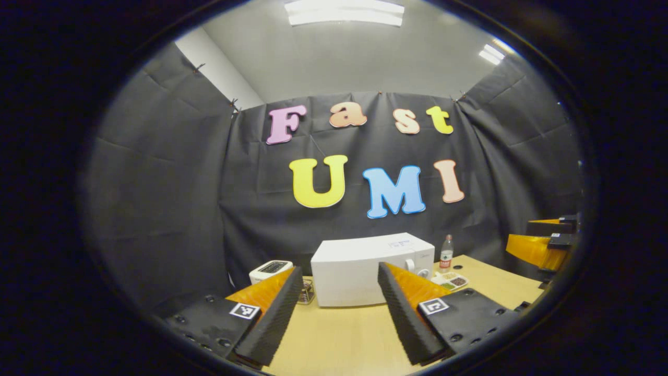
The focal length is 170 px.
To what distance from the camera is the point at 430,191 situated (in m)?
0.933

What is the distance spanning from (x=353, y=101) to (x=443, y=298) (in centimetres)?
135.5

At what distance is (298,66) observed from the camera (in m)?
1.717

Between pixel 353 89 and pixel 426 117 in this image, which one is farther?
pixel 353 89

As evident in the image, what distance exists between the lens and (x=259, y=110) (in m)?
1.143

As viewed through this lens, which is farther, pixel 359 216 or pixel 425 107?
pixel 425 107

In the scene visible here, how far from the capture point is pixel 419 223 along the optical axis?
0.896 meters

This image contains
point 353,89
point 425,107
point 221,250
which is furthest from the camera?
point 353,89

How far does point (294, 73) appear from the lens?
1855 millimetres

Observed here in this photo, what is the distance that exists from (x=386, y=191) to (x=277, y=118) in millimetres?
986

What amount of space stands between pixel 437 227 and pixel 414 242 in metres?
0.431

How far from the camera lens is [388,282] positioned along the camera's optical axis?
0.109 meters

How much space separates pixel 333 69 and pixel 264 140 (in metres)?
1.789

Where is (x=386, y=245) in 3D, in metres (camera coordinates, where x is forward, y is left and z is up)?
(0.599, -0.205, -0.247)

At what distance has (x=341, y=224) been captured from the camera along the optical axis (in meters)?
0.922

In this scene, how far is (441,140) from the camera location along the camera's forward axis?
3.337 ft

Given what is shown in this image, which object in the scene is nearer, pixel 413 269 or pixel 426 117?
pixel 413 269

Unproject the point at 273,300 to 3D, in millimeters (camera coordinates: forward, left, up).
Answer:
(81, 39, -81)

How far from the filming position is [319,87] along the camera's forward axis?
7.125ft

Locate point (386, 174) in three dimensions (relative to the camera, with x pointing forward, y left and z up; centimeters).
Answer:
(97.9, -32.3, 11.1)

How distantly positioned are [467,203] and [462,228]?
0.200 meters

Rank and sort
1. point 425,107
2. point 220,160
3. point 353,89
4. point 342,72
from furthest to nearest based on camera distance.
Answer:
point 353,89, point 342,72, point 425,107, point 220,160

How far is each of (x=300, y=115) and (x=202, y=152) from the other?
757 mm
